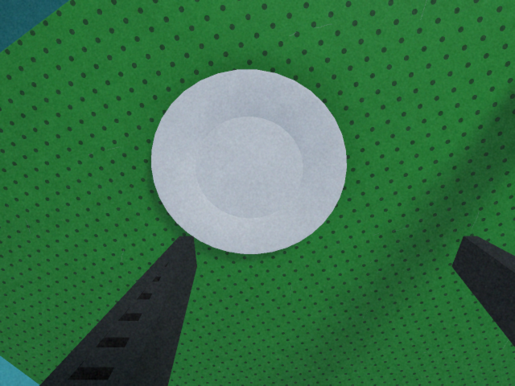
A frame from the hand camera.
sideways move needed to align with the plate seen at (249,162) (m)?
left: 0.032 metres
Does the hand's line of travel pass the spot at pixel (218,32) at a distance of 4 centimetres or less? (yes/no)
no
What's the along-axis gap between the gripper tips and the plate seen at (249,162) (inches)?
9.5 inches
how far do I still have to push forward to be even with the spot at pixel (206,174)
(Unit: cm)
24.3 centimetres
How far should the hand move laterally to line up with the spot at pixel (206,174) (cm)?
left: 8.3 centimetres
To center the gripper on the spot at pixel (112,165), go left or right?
left
